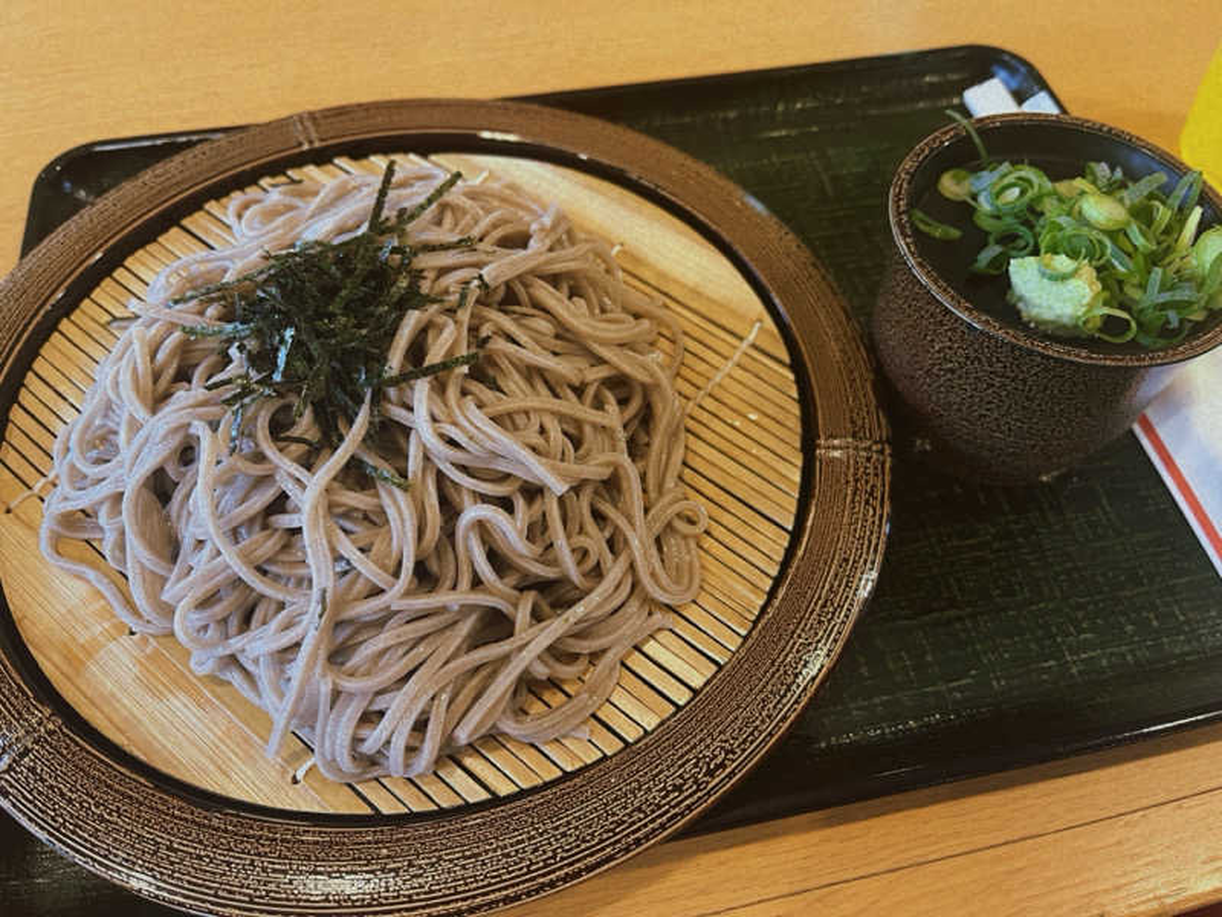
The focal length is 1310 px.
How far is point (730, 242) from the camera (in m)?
0.40
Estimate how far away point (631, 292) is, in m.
0.40
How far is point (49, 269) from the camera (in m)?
0.39
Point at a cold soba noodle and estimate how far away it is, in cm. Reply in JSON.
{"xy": [394, 477], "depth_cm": 33.5}
